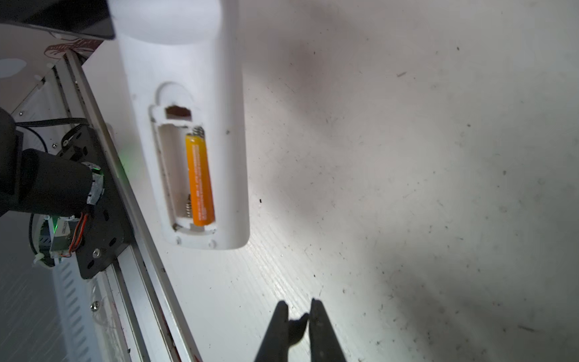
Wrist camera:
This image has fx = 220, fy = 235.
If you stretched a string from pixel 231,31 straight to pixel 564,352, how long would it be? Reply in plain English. Measured in 3D, the distance from pixel 231,31 to pixel 564,352 is 231 millimeters.
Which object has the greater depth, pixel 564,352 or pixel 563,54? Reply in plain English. As for pixel 564,352 and pixel 563,54, the farther away is pixel 563,54.
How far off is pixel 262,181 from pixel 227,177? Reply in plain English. Pixel 262,181 lies at a distance from pixel 227,177 of about 107 millimeters.
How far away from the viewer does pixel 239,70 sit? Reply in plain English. The photo places pixel 239,70 at a depth of 98 millimeters.
